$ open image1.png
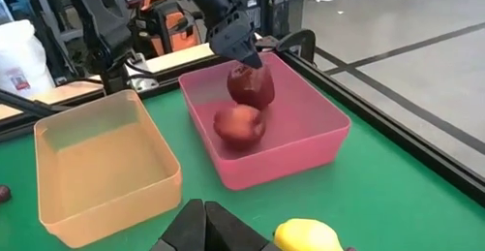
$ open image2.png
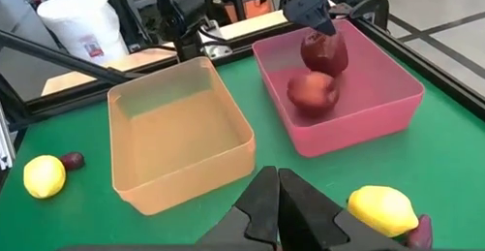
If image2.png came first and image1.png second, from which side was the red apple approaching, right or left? right
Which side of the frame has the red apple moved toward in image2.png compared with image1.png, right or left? right
